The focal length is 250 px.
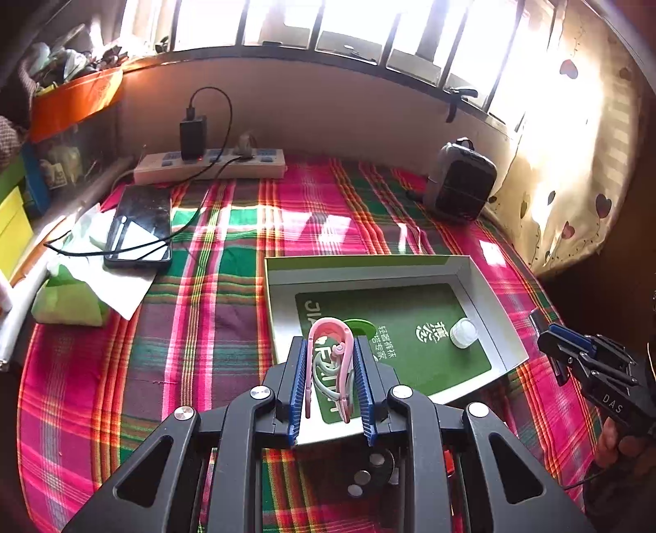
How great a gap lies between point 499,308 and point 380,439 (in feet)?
0.807

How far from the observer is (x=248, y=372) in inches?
6.83

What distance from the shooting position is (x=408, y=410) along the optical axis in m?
0.069

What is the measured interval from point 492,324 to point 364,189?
11.66 inches

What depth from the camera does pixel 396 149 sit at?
48.9 cm

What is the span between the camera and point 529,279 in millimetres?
362

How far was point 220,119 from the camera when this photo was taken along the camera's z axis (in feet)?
1.268

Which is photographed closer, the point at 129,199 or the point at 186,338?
the point at 186,338

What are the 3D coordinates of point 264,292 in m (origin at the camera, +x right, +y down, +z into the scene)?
(-0.057, 0.013, 0.224)

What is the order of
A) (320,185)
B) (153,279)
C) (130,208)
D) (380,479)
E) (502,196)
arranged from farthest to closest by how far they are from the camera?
(502,196) → (320,185) → (130,208) → (153,279) → (380,479)

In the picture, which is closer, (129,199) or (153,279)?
(153,279)

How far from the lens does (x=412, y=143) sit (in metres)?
0.480

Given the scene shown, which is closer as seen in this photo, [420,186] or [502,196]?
[420,186]

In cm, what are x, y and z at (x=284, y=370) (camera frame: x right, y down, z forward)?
(-1.7, 3.6, 9.3)

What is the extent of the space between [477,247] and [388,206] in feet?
0.557

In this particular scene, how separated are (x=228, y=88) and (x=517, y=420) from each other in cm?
65.6

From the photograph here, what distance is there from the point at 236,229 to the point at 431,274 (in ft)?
0.762

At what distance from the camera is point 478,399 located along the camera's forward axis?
19.1 centimetres

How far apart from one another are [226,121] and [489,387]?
1.915 ft

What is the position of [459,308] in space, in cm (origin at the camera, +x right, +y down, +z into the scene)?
(15.3, 3.4, 26.4)

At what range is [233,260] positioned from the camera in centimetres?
23.9

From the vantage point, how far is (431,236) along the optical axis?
14.11 inches

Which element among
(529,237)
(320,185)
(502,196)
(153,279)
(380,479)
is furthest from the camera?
(502,196)
